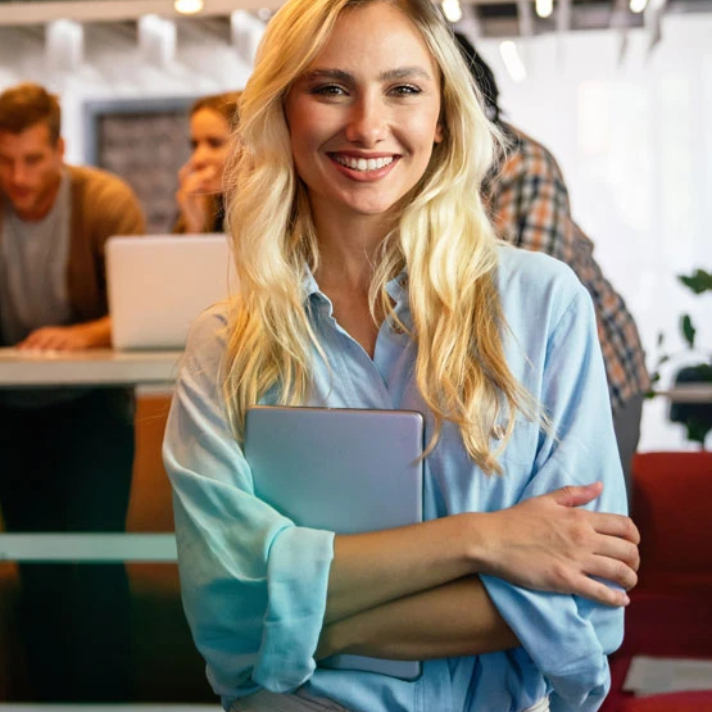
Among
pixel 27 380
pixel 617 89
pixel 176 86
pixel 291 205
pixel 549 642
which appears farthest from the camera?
pixel 176 86

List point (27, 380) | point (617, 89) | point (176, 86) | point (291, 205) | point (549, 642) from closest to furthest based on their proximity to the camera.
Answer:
point (549, 642) → point (291, 205) → point (27, 380) → point (617, 89) → point (176, 86)

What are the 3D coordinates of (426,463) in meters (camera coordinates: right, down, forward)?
(0.08, 0.13, 1.37)

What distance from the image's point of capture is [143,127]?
7.84 meters

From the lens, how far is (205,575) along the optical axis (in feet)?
4.43

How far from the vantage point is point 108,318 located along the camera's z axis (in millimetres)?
3596

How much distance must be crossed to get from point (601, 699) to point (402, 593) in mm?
305

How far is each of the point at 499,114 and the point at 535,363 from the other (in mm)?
1086

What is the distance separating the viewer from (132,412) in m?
2.95

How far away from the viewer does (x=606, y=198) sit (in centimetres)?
664

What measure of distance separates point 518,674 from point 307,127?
689 millimetres

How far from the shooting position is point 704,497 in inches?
115

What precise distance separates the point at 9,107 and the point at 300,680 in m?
3.18

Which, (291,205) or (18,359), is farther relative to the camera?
(18,359)

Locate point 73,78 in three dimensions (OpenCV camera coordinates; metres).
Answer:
(-1.87, -1.83, 7.82)

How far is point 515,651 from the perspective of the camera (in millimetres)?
1365

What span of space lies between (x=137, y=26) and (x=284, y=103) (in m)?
6.33

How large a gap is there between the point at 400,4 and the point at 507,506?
2.00 ft

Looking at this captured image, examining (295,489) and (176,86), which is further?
(176,86)

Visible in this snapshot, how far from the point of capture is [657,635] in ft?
9.02

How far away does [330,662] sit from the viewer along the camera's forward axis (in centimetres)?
135

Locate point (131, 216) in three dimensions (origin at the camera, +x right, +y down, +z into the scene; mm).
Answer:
(-740, -461, 3902)

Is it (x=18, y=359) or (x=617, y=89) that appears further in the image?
(x=617, y=89)
